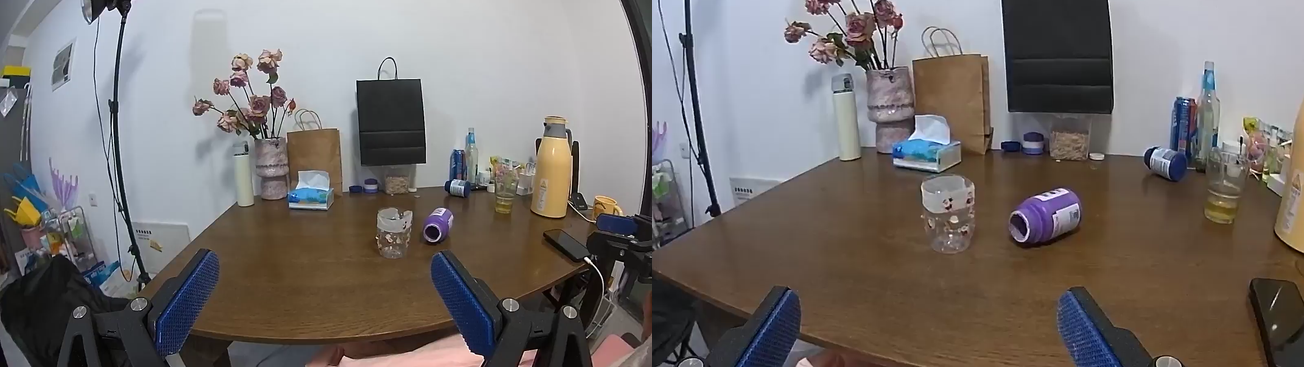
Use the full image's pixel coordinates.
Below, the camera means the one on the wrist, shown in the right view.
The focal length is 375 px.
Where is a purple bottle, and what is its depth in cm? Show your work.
Position in the image: (1046, 216)
Edges: (1036, 195), (1053, 239)
Size in pixels = √((1053 - 1036)² + (239 - 195)²) = 47 px
Real size ≈ 6.4 cm
Depth = focal length × real size / size in pixels = 375 × 6.4 / 47 = 51.1 cm
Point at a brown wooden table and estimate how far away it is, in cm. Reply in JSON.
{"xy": [1118, 309], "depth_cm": 34.6}
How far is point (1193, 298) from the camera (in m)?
0.334
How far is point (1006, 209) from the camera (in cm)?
62.7
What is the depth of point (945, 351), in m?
0.323
